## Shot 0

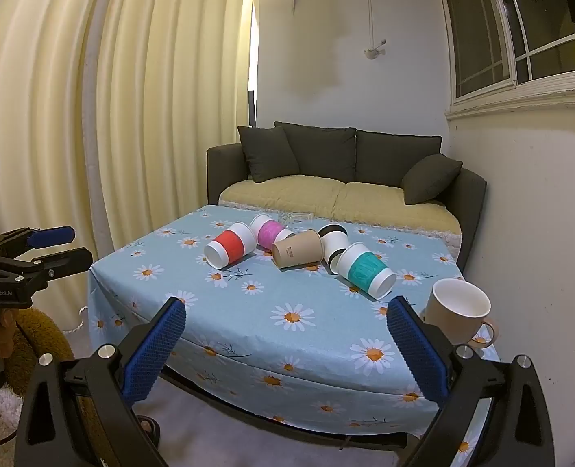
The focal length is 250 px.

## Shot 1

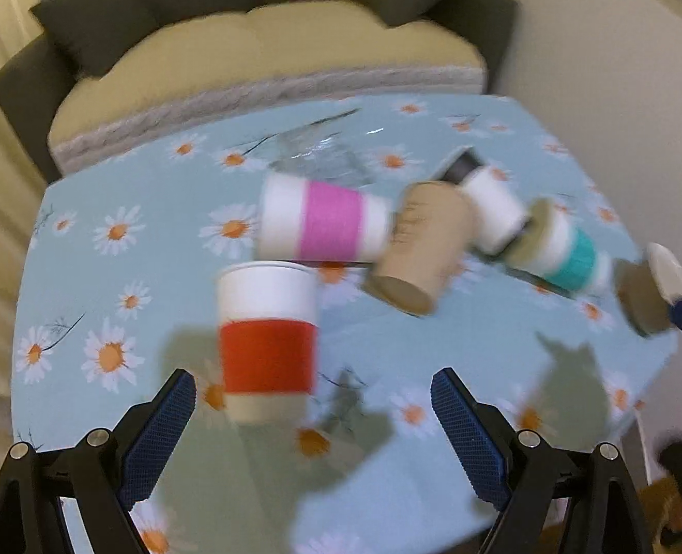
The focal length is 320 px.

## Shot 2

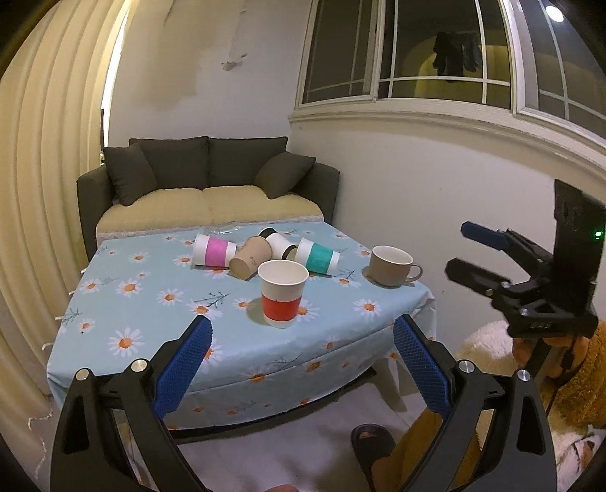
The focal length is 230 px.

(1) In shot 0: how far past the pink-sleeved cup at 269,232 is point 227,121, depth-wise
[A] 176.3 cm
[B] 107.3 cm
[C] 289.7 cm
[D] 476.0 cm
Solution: B
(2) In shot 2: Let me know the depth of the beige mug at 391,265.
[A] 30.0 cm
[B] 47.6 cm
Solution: B
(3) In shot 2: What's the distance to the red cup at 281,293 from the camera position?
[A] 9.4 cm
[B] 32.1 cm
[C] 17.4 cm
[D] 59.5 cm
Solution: B
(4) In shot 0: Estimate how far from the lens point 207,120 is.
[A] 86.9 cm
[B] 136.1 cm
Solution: B
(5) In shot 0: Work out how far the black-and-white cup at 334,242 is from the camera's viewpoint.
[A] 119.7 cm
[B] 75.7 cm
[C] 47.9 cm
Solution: C
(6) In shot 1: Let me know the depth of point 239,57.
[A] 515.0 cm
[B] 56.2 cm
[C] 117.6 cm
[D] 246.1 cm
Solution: B
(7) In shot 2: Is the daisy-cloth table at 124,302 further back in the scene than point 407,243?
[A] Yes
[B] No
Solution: B
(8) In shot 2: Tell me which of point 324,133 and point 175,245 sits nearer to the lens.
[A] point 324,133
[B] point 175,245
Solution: B
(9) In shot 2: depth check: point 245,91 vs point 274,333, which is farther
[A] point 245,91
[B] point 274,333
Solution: A
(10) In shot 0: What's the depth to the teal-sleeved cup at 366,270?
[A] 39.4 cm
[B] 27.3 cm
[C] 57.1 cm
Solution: A
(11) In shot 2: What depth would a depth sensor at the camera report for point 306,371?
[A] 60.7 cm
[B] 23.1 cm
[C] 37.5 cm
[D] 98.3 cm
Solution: C
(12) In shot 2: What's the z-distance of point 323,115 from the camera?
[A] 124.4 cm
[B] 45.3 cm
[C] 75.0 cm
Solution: A
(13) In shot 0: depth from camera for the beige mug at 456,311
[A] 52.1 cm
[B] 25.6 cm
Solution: B
